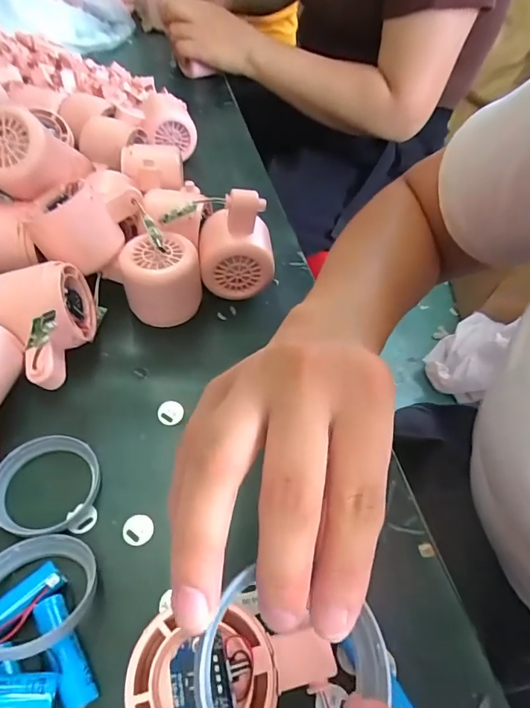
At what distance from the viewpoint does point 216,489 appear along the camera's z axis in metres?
0.12

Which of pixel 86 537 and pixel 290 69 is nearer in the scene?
pixel 86 537

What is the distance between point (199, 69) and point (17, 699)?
727mm

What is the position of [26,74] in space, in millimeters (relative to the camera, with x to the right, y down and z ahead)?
(-288, -336, 517)

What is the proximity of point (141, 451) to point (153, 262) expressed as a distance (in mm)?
135

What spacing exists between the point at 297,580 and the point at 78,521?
0.552ft

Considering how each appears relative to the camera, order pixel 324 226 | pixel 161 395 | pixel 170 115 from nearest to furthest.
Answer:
1. pixel 161 395
2. pixel 170 115
3. pixel 324 226

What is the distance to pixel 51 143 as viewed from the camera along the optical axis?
33.1 centimetres

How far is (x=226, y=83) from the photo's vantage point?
0.65 meters

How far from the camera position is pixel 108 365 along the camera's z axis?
31.2 cm

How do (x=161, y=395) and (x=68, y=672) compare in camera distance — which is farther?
(x=161, y=395)

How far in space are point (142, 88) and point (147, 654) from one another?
631mm

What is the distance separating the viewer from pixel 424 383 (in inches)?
48.80

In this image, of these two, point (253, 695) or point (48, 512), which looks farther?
point (48, 512)

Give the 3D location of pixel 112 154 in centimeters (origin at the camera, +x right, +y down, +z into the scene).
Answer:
(-14.9, -19.4, 42.0)

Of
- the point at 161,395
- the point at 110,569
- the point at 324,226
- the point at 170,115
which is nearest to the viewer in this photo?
the point at 110,569

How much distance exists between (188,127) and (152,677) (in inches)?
18.78

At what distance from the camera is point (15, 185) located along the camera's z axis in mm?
320

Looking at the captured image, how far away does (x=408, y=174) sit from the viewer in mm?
323

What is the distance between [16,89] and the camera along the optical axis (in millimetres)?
487

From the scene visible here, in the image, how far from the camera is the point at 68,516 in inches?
9.54

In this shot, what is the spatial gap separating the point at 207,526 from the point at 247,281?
9.92 inches

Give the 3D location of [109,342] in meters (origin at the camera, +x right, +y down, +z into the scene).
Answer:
(-0.117, -0.009, 0.322)
